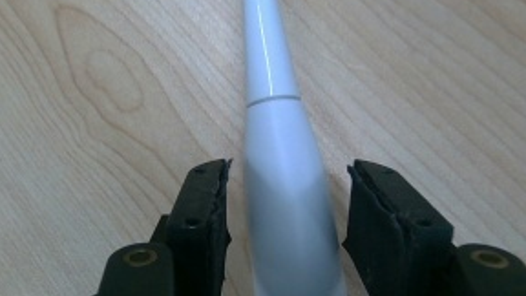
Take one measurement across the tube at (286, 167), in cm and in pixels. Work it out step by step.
Physical size ≈ 1.7 cm
Edge pixels: (247, 174), (319, 162)
Size in pixels = √((319 − 247)² + (174 − 162)²) = 73 px
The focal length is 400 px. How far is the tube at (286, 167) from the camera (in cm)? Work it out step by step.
Distance = focal length × physical size ÷ size in pixels = 400 × 1.7 ÷ 73 = 9.3 cm
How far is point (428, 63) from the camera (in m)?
0.126
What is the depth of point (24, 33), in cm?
13.1
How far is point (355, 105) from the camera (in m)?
0.125
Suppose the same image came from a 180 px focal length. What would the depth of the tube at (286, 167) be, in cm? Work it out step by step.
Distance = focal length × physical size ÷ size in pixels = 180 × 1.7 ÷ 73 = 4.2 cm
